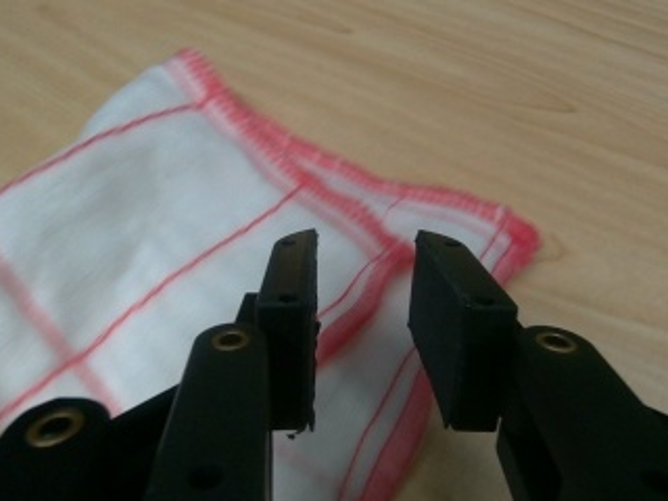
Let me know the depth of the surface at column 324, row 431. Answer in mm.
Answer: 113
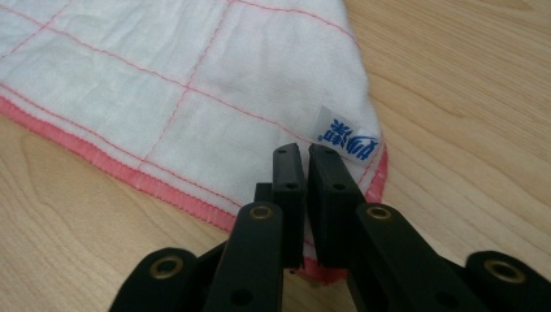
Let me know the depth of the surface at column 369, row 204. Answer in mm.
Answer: 73
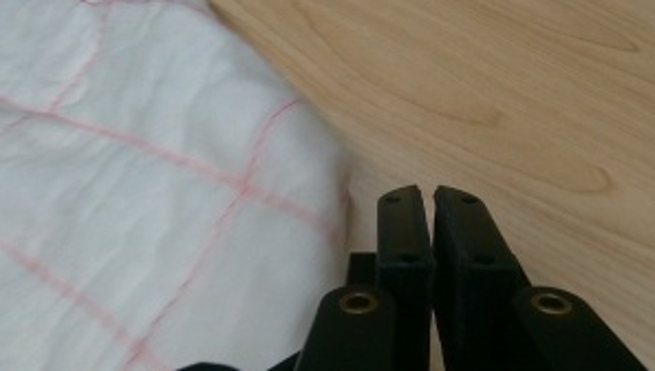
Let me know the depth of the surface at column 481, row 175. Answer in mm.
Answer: 152
